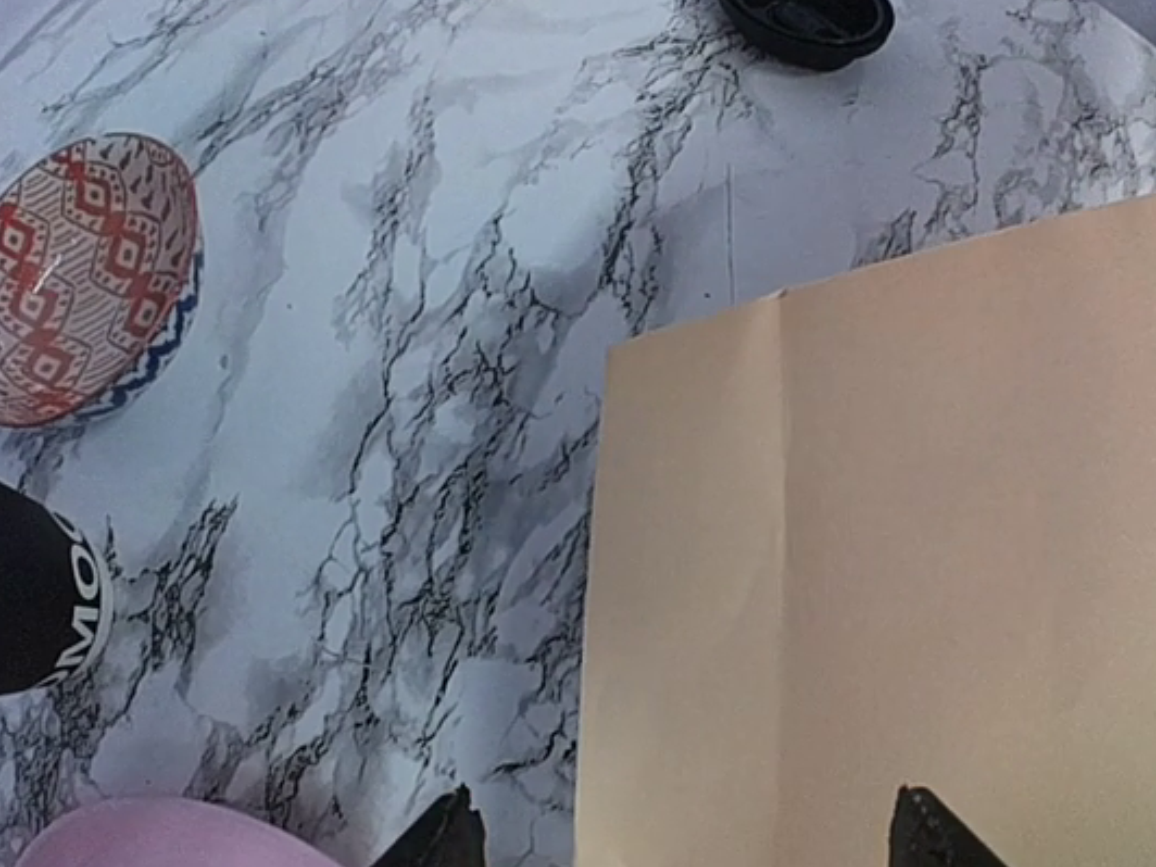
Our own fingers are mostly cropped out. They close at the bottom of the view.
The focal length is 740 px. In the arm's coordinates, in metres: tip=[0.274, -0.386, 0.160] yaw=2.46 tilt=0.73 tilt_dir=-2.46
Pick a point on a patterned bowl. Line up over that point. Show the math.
Patterned bowl: pixel (88, 250)
Spot straight below the gripper: (606, 732)
Gap right in the picture ~ -0.224 m
Gap up in the picture ~ 0.170 m
Picture right, in the arm's axes = (cos(yaw), sin(yaw)) = (cos(2.46), sin(2.46)) = (-0.777, 0.630)
Picture up, in the arm's axes = (-sin(yaw), cos(yaw)) = (-0.630, -0.777)
Move = gap right * picture right + gap up * picture up = -0.224 * (-0.777, 0.630) + 0.170 * (-0.630, -0.777) = (0.067, -0.273) m
New position = tip + move = (0.274, -0.386) + (0.067, -0.273) = (0.341, -0.659) m
Length of the move = sqrt(0.067**2 + (-0.273)**2) = 0.281 m
Lined up before the move (within 0.02 m)? 0.281 >= 0.02, so no
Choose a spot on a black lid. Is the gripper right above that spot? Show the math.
Black lid: pixel (798, 3)
Spot straight below the gripper: (606, 732)
Gap right in the picture ~ 0.090 m
Gap up in the picture ~ 0.341 m
Picture right, in the arm's axes = (cos(yaw), sin(yaw)) = (cos(2.46), sin(2.46)) = (-0.777, 0.630)
Picture up, in the arm's axes = (-sin(yaw), cos(yaw)) = (-0.630, -0.777)
Move = gap right * picture right + gap up * picture up = 0.090 * (-0.777, 0.630) + 0.341 * (-0.630, -0.777) = (-0.285, -0.208) m
New position = tip + move = (0.274, -0.386) + (-0.285, -0.208) = (-0.011, -0.594) m
Length of the move = sqrt((-0.285)**2 + (-0.208)**2) = 0.353 m
Lined up (within 0.02 m)? 0.353 >= 0.02, so no
